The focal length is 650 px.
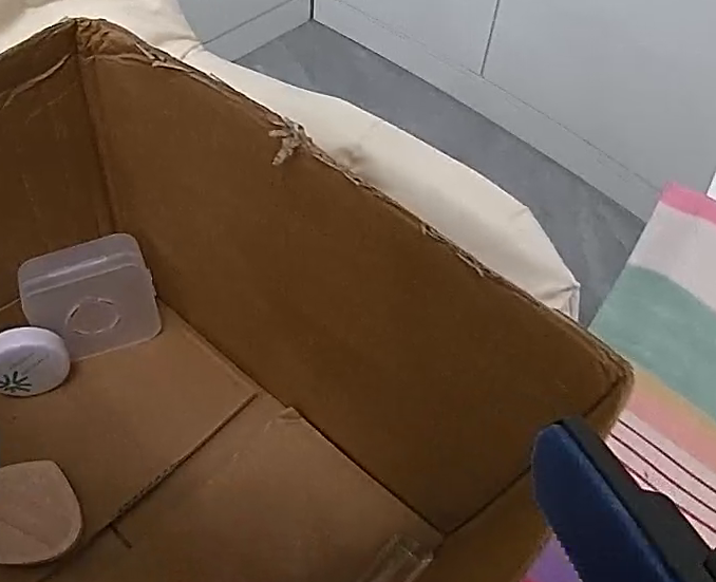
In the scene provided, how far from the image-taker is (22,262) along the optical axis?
0.351 metres

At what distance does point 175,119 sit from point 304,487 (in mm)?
222

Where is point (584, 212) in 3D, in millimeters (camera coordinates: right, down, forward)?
(400, -129, 1089)

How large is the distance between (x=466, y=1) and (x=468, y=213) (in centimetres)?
83.2

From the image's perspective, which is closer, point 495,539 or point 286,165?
point 495,539

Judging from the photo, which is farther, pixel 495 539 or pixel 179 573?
pixel 179 573

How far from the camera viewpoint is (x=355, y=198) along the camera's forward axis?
234 mm

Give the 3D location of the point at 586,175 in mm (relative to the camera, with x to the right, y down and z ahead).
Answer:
(419, -199, 1118)

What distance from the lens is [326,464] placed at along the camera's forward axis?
38.4 cm

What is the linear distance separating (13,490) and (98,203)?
0.184 meters

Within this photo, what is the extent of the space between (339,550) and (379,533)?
0.084ft

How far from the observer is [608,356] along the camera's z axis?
0.657 feet

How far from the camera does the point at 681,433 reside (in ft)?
1.231

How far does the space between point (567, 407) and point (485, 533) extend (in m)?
0.069

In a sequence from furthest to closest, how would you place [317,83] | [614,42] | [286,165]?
[317,83], [614,42], [286,165]

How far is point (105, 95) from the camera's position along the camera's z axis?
0.305 meters

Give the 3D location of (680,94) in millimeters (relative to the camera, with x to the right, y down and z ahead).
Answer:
(509, -286, 887)

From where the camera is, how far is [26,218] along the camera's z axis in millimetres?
332

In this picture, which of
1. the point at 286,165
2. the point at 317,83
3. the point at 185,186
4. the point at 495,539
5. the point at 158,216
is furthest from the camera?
the point at 317,83

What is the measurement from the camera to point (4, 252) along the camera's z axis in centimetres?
33.5

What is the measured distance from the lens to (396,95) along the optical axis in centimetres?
121.1

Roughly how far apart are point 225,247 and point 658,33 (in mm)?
826

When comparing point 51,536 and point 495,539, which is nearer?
point 495,539
